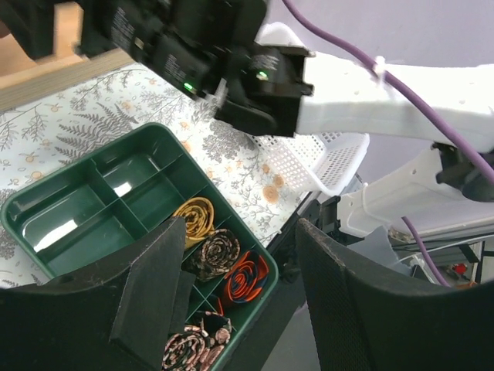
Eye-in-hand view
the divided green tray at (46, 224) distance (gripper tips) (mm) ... 351
